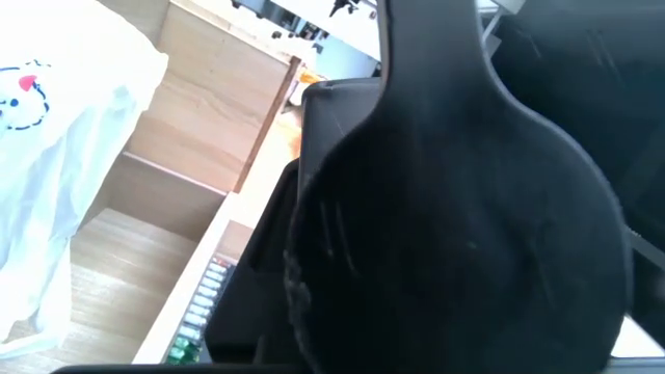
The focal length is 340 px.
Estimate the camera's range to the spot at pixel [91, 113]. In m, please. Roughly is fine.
0.36 metres
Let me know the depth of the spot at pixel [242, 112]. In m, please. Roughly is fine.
0.71 metres
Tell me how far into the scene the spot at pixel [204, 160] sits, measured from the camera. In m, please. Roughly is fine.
0.73 metres
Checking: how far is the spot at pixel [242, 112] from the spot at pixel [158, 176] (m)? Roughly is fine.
0.23 metres
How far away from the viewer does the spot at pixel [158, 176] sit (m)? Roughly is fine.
0.72 metres
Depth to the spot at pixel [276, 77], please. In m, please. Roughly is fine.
0.69 metres
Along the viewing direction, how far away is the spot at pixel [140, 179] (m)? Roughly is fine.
0.72 metres
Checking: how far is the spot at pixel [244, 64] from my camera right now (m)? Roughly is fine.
0.67 metres
